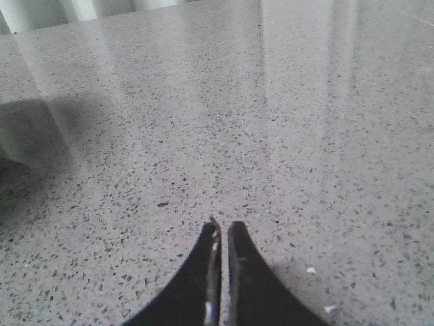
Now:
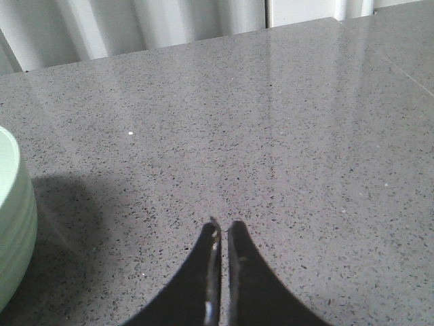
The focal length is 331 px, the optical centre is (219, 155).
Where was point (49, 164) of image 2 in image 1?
[26, 92]
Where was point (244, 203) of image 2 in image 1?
[226, 107]
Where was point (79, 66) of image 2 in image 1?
[68, 26]
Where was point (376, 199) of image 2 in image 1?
[366, 94]
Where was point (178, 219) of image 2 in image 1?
[155, 122]
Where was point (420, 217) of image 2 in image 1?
[413, 104]
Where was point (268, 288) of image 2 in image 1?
on the gripper
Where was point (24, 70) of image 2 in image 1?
[13, 32]
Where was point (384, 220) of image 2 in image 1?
[374, 108]
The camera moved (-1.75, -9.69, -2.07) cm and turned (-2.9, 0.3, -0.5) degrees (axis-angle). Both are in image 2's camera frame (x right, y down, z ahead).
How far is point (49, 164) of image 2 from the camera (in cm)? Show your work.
Same point in image 1: (26, 92)
Lens distortion: small
Without the rotation = (26, 92) rotated by (2.9, -0.3, 0.5) degrees = (22, 73)
Parallax in y = 73 - 164 = -91 px
Pixels from centre = 73 - 155 = -82 px
Depth = (focal length * move down - pixels from centre * move ahead) / parallax = (331 * (-9.69) - (-82) * (-2.07)) / (-91) = (-3207.39 - 169.74) / (-91) = -3377.13 / (-91) = 37.1 cm
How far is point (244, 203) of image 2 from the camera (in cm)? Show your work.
Same point in image 1: (226, 107)
Lens distortion: small
Without the rotation = (226, 107) rotated by (2.9, -0.3, 0.5) degrees = (225, 90)
Parallax in y = 90 - 203 = -113 px
Pixels from centre = 90 - 155 = -65 px
Depth = (focal length * move down - pixels from centre * move ahead) / parallax = (331 * (-9.69) - (-65) * (-2.07)) / (-113) = (-3207.39 - 134.55) / (-113) = -3341.94 / (-113) = 29.6 cm
